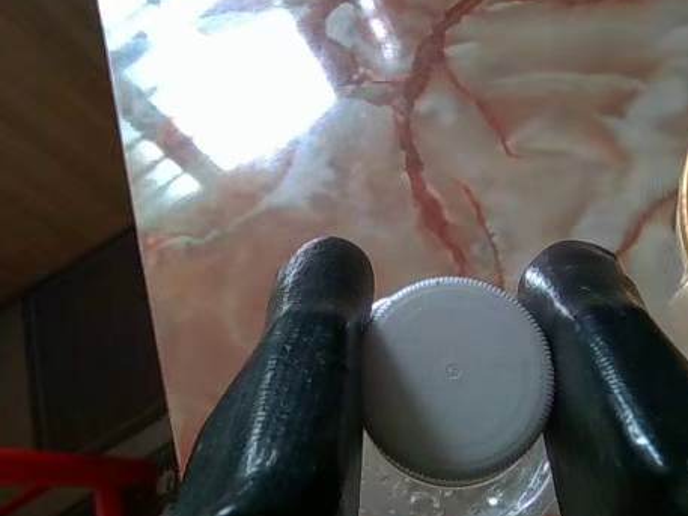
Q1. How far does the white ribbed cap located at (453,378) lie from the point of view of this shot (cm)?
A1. 8.2 cm.

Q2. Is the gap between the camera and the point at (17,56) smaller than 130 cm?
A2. yep

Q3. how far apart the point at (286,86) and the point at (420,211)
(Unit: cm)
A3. Best guess: 11.7 cm.

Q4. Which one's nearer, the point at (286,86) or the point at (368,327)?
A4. Looks like the point at (368,327).

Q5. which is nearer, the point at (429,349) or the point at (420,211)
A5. The point at (429,349) is in front.

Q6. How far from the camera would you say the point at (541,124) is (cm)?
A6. I'd estimate 24.5 cm.

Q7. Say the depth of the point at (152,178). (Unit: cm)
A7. Roughly 32.4 cm from the viewpoint.

